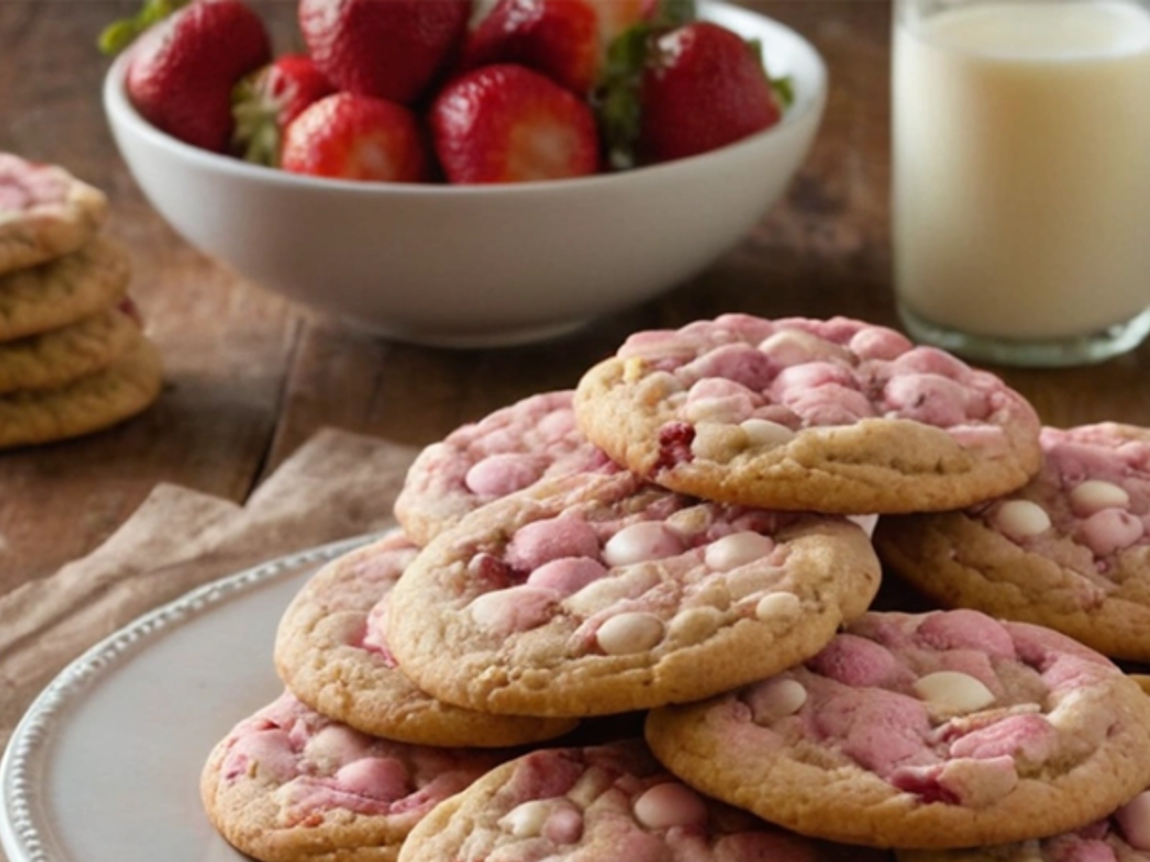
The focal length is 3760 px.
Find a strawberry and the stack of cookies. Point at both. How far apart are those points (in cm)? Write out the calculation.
Strawberry: pixel (510, 128), depth ≈ 79.9 cm
Stack of cookies: pixel (838, 746), depth ≈ 53.7 cm
Gap across the image ≈ 14.5 cm
Depth gap = 79.9 − 53.7 = 26.2 cm
Distance = √(gap across the image² + depth gap²) = √(14.5² + 26.2²) = 29.9 cm
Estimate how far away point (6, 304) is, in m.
0.768
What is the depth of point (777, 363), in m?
0.600
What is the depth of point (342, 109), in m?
0.800
